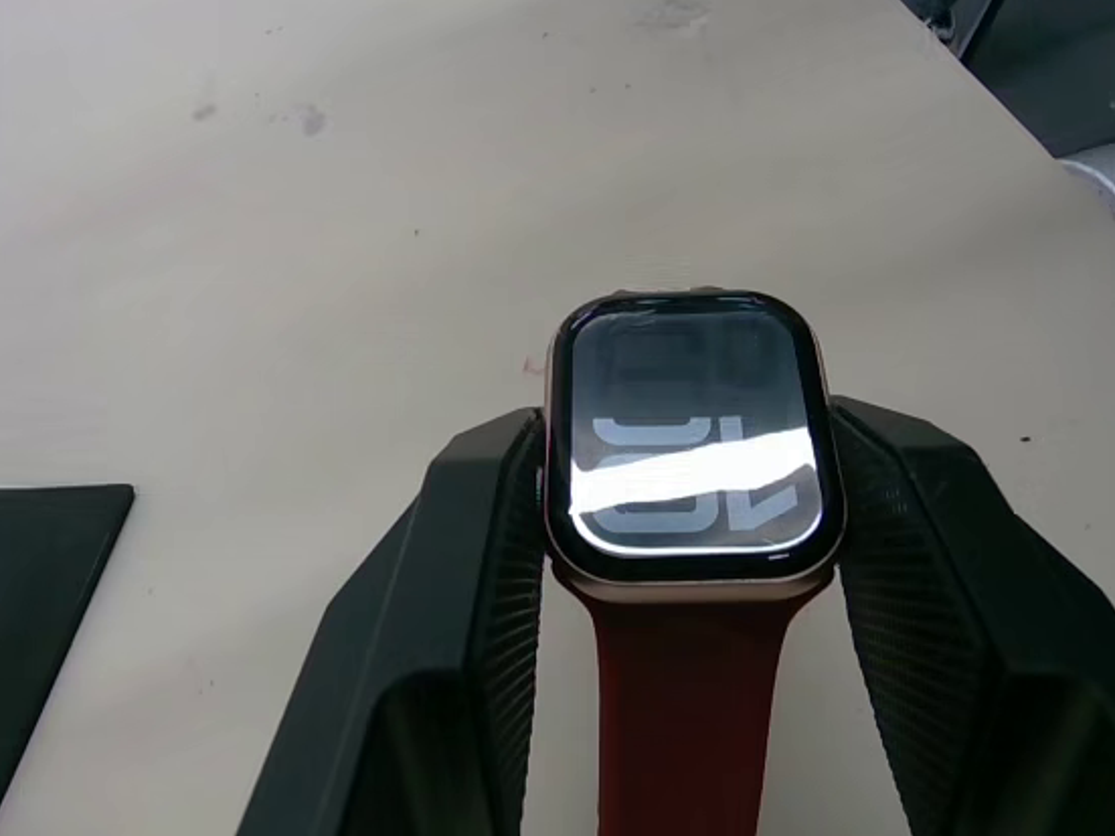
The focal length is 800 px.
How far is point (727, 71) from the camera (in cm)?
26.7
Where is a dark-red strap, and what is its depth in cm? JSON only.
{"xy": [687, 671], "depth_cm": 8.6}
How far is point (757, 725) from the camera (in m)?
0.088
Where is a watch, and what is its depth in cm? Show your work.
Location: (695, 503)
Edge pixels: (555, 572), (834, 558)
Size in pixels = √((834 - 555)² + (572 - 558)²) = 279 px
Physical size ≈ 2.9 cm
Depth = focal length · physical size / size in pixels = 800 · 2.9 / 279 = 8.3 cm
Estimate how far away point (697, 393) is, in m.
0.095
